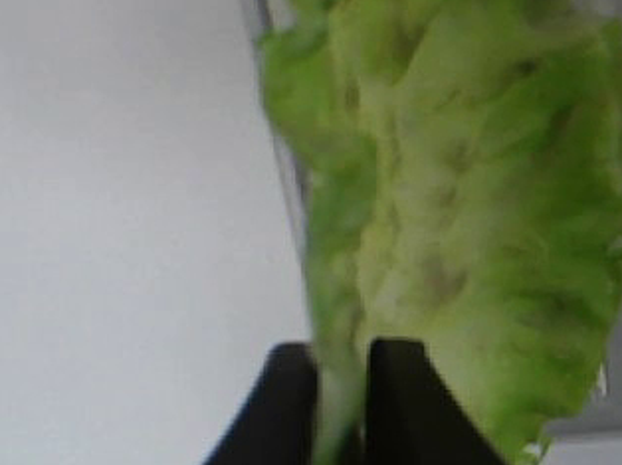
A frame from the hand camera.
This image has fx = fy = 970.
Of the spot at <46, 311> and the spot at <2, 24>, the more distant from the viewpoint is the spot at <46, 311>.
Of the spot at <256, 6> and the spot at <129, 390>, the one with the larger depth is the spot at <129, 390>.
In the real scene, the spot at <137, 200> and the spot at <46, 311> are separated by 0.03 m, point to point.
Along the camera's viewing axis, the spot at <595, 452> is 0.19 m out.
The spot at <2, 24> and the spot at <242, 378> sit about 0.08 m from each other.
